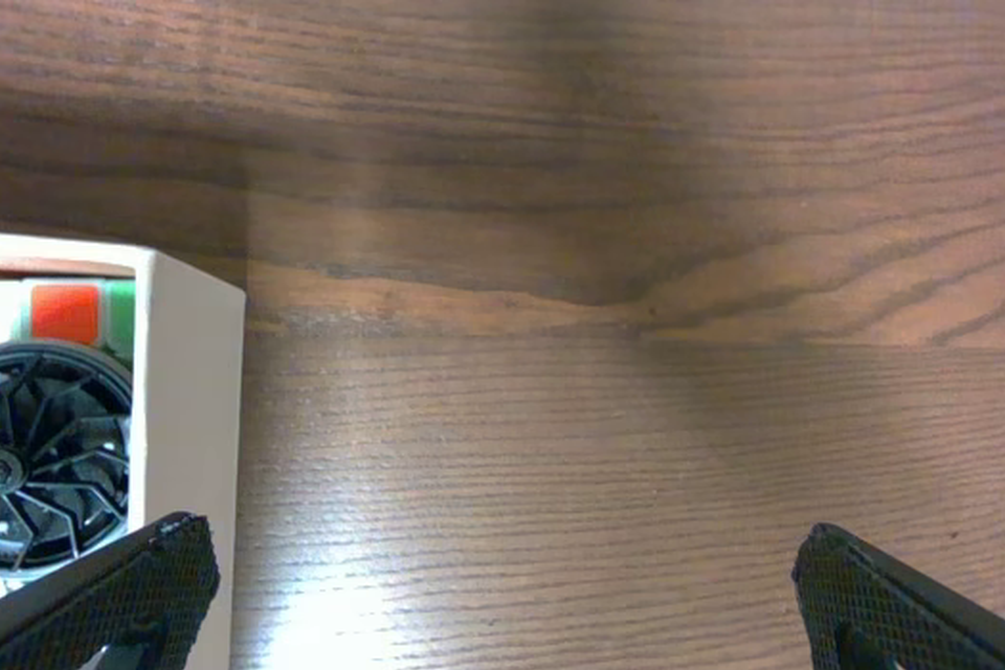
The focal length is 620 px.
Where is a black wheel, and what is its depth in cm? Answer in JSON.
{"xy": [12, 443], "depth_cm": 13.1}
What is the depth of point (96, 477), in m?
0.135
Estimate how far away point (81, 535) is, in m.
0.135
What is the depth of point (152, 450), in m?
0.122
